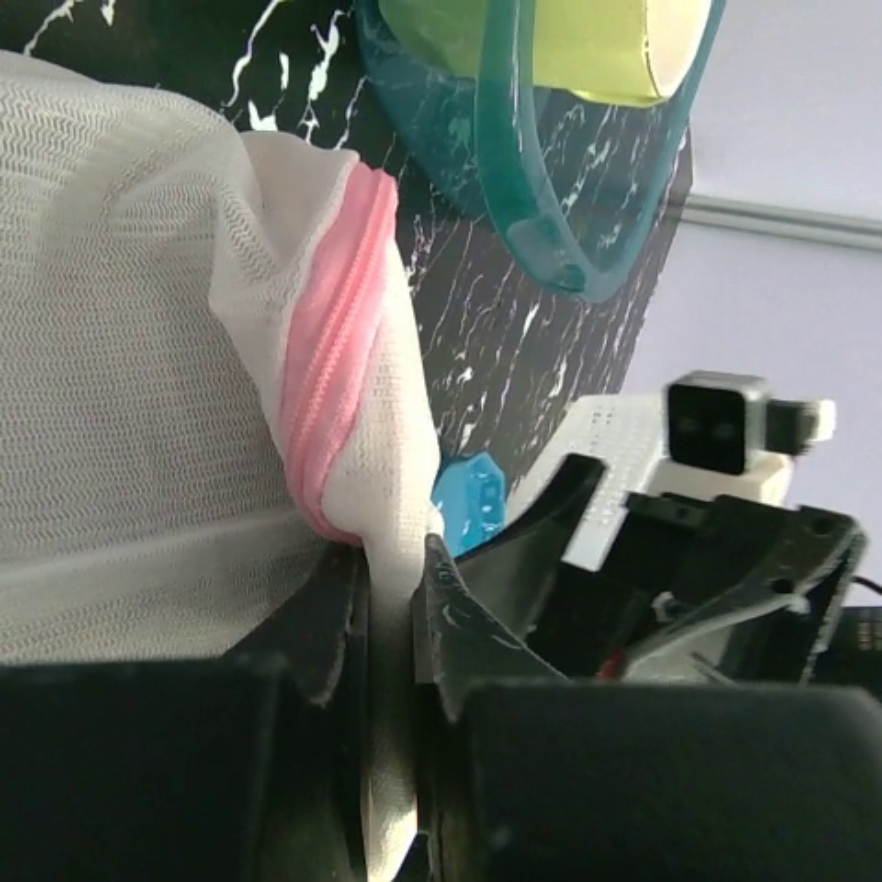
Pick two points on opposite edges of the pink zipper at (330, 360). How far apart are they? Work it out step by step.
True size ~ 6.4 cm
Edge pixels: (312, 525), (353, 167)
Size in the image = sqrt((353 - 312)**2 + (525 - 167)**2) = 360 px
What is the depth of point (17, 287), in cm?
13.8
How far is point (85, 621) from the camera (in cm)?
13.5
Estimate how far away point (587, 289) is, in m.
0.35
